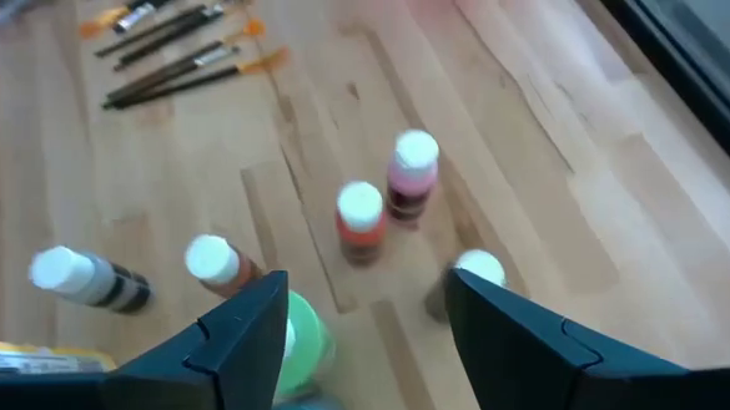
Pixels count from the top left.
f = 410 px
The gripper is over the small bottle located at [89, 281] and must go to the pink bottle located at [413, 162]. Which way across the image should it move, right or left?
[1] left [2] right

[2] right

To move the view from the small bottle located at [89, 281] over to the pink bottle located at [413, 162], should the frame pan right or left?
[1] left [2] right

[2] right

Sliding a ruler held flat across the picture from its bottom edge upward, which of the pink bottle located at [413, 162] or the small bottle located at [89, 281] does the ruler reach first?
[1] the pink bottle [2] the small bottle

[2] the small bottle

